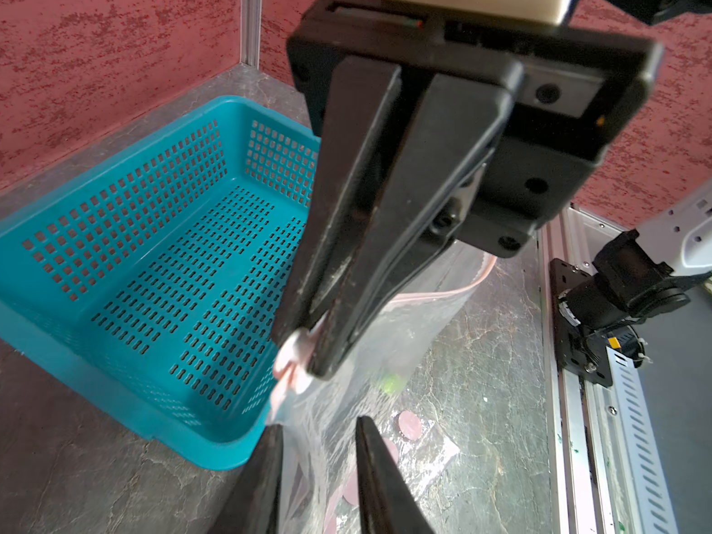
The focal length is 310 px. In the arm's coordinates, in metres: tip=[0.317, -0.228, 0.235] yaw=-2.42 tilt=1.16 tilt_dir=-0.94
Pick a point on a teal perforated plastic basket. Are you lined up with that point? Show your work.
Teal perforated plastic basket: at (127, 281)
Where the gripper would land if it went straight down: (270, 490)
Error right in the picture ≈ -0.178 m
Error up in the picture ≈ 0.181 m
Picture right, in the arm's axes = (cos(yaw), sin(yaw)) = (cos(-2.42), sin(-2.42)) = (-0.751, -0.661)
Picture up, in the arm's axes = (-sin(yaw), cos(yaw)) = (0.661, -0.751)
Move = error right × picture right + error up × picture up = -0.178 × (-0.751, -0.661) + 0.181 × (0.661, -0.751) = (0.253, -0.018) m
New position = tip + move = (0.317, -0.228) + (0.253, -0.018) = (0.570, -0.246) m
Length of the move = √(0.253² + (-0.018)²) = 0.254 m
Lined up (within 0.02 m)? 0.254 ≥ 0.02, so no
